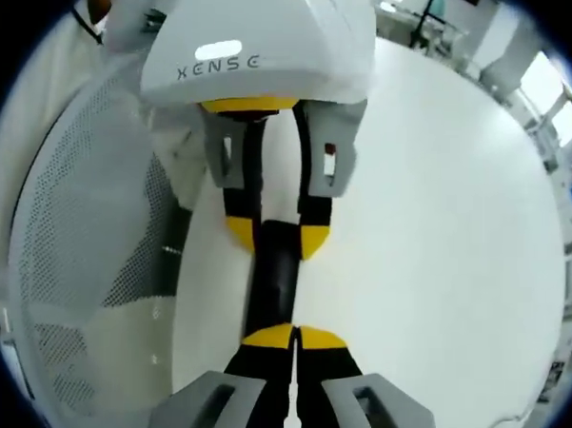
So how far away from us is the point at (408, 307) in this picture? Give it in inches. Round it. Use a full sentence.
The camera is separated from the point at (408, 307) by 7 inches.
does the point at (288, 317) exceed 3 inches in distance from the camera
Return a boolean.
True
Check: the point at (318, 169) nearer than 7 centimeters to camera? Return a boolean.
False
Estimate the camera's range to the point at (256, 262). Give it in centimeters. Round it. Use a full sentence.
The camera is separated from the point at (256, 262) by 17 centimeters.
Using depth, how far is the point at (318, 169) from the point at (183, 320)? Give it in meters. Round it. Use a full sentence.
As the crow flies, the point at (318, 169) to the point at (183, 320) is 0.18 meters.
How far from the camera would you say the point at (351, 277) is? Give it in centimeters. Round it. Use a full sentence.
The z-distance from the camera to the point at (351, 277) is 18 centimeters.
